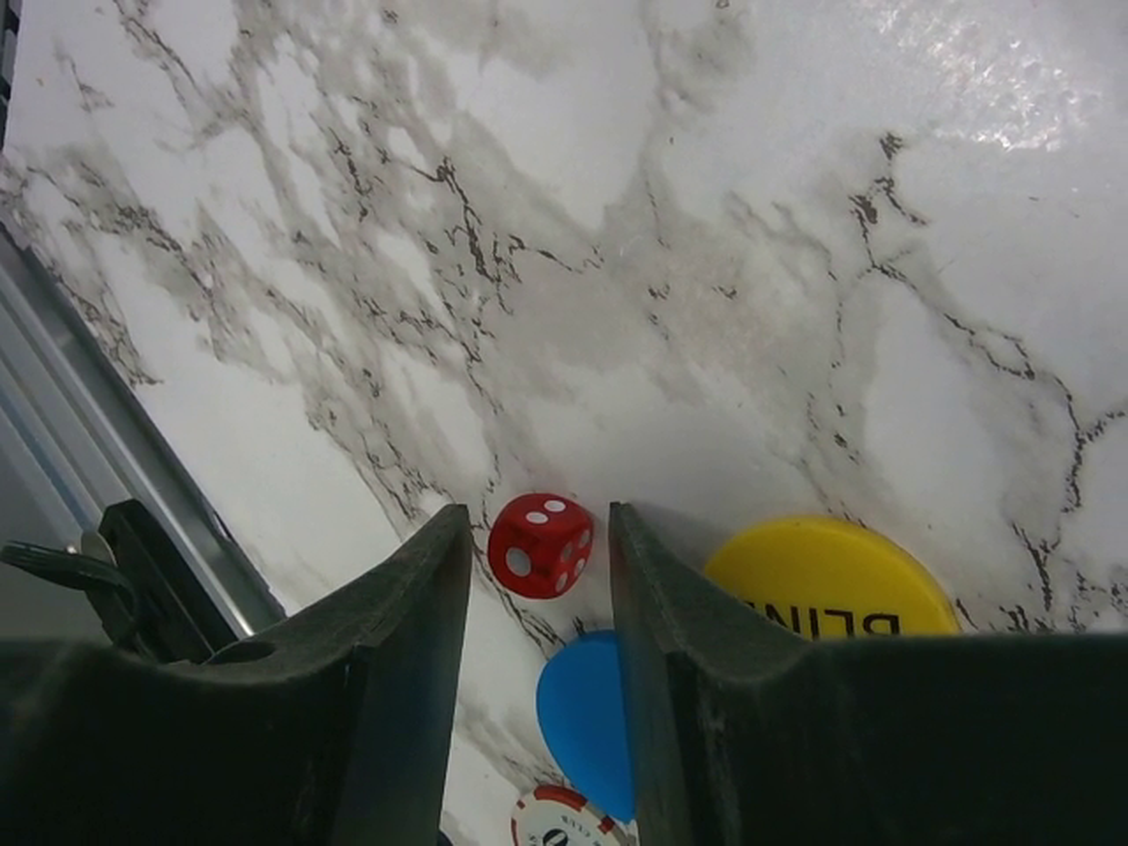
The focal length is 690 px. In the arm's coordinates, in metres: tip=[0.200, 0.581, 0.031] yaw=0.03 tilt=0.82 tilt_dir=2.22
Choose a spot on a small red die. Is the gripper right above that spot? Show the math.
Small red die: at (541, 545)
Spot straight below the gripper: (540, 518)
Gap right in the image ≈ 0.003 m
Gap up in the image ≈ -0.004 m
Image right, in the arm's axes = (cos(yaw), sin(yaw)) = (cos(0.03), sin(0.03)) = (1.000, 0.030)
Image up, in the arm's axes = (-sin(yaw), cos(yaw)) = (-0.030, 1.000)
Move = gap right × image right + gap up × image up = 0.003 × (1.000, 0.030) + (-0.004) × (-0.030, 1.000) = (0.003, -0.004) m
Goal = tip + move = (0.200, 0.581) + (0.003, -0.004) = (0.203, 0.577) m
Length of the move = √(0.003² + (-0.004)²) = 0.005 m
Lined up (within 0.02 m)? 0.005 < 0.02, so yes
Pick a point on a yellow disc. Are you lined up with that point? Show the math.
Yellow disc: at (829, 571)
Spot straight below the gripper: (540, 518)
Gap right in the image ≈ 0.058 m
Gap up in the image ≈ -0.002 m
Image right, in the arm's axes = (cos(yaw), sin(yaw)) = (cos(0.03), sin(0.03)) = (1.000, 0.030)
Image up, in the arm's axes = (-sin(yaw), cos(yaw)) = (-0.030, 1.000)
Move = gap right × image right + gap up × image up = 0.058 × (1.000, 0.030) + (-0.002) × (-0.030, 1.000) = (0.058, 0.000) m
Goal = tip + move = (0.200, 0.581) + (0.058, 0.000) = (0.258, 0.581) m
Length of the move = √(0.058² + 0.000²) = 0.058 m
Lined up (within 0.02 m)? 0.058 ≥ 0.02, so no
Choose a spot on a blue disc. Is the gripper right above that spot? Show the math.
Blue disc: at (591, 714)
Spot straight below the gripper: (540, 518)
Gap right in the image ≈ 0.007 m
Gap up in the image ≈ -0.050 m
Image right, in the arm's axes = (cos(yaw), sin(yaw)) = (cos(0.03), sin(0.03)) = (1.000, 0.030)
Image up, in the arm's axes = (-sin(yaw), cos(yaw)) = (-0.030, 1.000)
Move = gap right × image right + gap up × image up = 0.007 × (1.000, 0.030) + (-0.050) × (-0.030, 1.000) = (0.009, -0.050) m
Goal = tip + move = (0.200, 0.581) + (0.009, -0.050) = (0.209, 0.531) m
Length of the move = √(0.009² + (-0.050)²) = 0.051 m
Lined up (within 0.02 m)? 0.051 ≥ 0.02, so no
